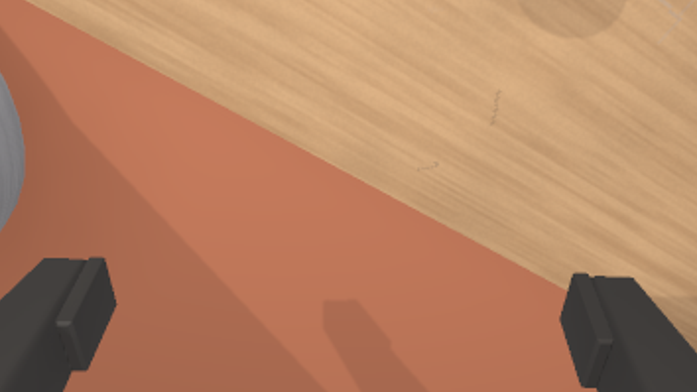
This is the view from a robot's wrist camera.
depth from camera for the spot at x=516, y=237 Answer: ~16.3 cm.
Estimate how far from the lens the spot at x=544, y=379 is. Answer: ~19.3 cm.
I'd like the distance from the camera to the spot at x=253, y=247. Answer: ~16.9 cm.
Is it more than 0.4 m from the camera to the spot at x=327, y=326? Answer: No.
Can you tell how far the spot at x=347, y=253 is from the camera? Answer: ~16.9 cm.
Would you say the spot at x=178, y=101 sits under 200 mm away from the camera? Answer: Yes.
